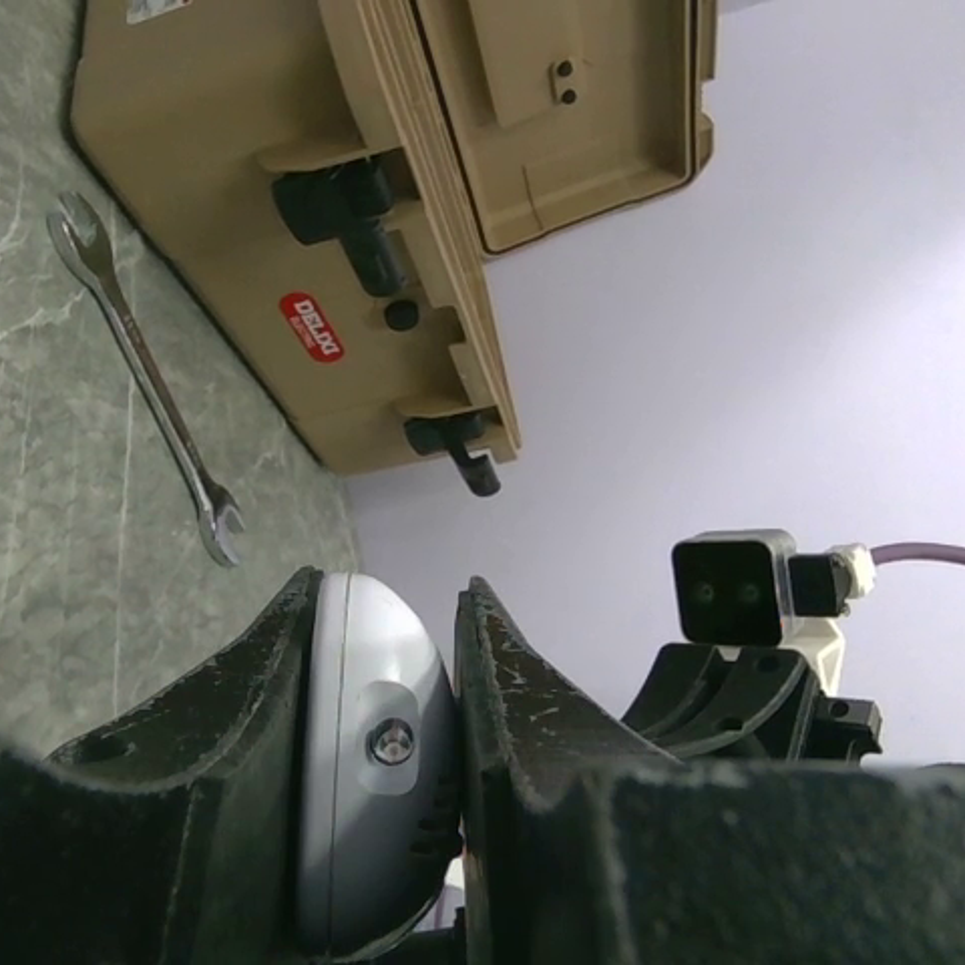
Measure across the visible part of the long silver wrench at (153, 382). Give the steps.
Physical size ≈ 21.4 cm
Opposite edges: (61, 198), (231, 538)
Apparent size = √((231 - 61)² + (538 - 198)²) = 380 px
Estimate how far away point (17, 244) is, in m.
0.391
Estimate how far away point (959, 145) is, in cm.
81.6
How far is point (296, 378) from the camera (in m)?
0.656
